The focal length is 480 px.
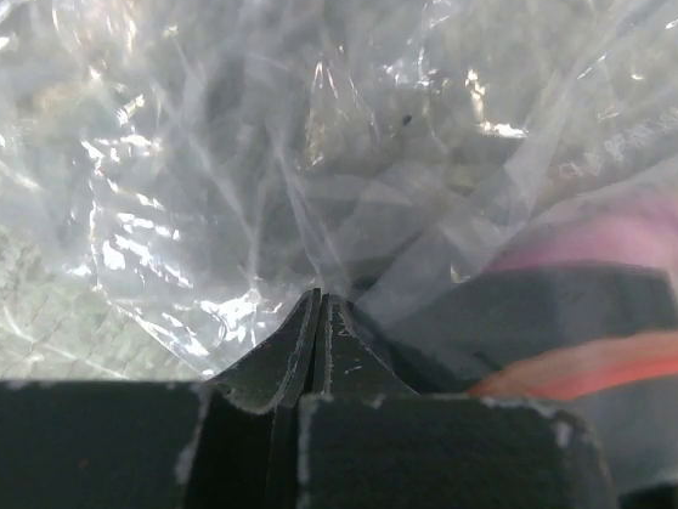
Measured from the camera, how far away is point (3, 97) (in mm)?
118

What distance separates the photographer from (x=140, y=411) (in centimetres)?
3.3

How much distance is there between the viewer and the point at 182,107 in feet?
0.42

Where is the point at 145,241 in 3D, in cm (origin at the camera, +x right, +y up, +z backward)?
(-5.9, 0.4, -14.4)

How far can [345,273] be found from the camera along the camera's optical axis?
6.37 inches

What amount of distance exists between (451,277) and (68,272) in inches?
4.75

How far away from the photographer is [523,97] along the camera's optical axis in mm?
146

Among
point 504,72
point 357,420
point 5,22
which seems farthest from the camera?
point 504,72

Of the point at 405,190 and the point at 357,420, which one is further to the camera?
the point at 405,190

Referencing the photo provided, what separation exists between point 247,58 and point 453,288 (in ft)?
0.31

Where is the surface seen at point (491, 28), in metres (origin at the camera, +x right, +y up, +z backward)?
(0.044, 0.065, -0.134)

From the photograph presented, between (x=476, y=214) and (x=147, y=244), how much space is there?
0.351ft

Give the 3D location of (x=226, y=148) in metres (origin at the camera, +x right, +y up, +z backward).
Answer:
(-0.032, 0.030, -0.135)

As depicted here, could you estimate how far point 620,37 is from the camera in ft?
0.47

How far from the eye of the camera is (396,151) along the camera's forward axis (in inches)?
5.76

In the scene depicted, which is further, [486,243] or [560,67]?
[486,243]

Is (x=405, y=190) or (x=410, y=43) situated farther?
(x=405, y=190)

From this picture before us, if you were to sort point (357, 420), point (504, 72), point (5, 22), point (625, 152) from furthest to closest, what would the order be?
point (625, 152) > point (504, 72) > point (5, 22) > point (357, 420)

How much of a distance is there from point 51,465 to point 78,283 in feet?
0.43

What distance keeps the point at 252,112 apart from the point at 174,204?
0.117 ft

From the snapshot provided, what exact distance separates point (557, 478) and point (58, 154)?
138 mm

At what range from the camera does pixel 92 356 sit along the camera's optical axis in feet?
0.52

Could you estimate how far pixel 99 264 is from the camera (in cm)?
14.4
